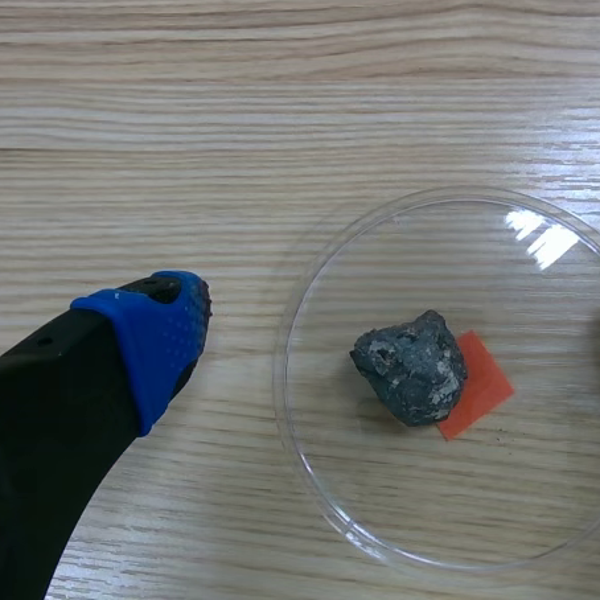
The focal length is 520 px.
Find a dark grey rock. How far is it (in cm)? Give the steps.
Pixel: (412, 365)
Opposite edges: (392, 327), (439, 420)
Size in the image = sqrt((439 - 392)^2 + (420 - 327)^2) = 104 px
Physical size ≈ 2.4 cm
Distance from the camera = focal length * physical size / size in the image = 520 * 2.4 / 104 = 12.0 cm
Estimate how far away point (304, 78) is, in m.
0.14
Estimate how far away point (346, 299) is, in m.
0.13
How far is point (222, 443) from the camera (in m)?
0.13
